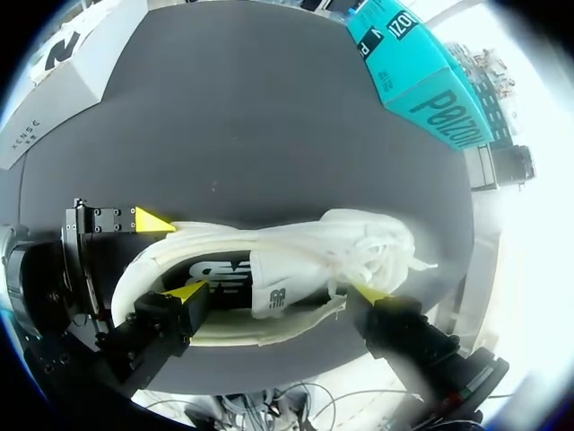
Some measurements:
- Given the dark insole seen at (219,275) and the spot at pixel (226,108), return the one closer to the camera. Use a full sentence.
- Of the spot at pixel (226,108) and the dark insole seen at (219,275), the one nearer the lens is the dark insole seen at (219,275).
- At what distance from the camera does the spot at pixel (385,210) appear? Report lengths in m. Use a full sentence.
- The estimated depth of the spot at pixel (385,210) from the camera is 0.242 m.
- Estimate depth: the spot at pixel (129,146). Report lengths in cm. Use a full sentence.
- From the viewpoint of this photo, the spot at pixel (129,146) is 14.8 cm away.
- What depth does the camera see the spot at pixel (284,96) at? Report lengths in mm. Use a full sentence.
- The distance between the lens and the spot at pixel (284,96) is 202 mm.
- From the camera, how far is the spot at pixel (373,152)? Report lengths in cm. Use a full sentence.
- Along the camera's viewing axis, the spot at pixel (373,152) is 24.0 cm out.
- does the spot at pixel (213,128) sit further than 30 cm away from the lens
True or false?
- False.
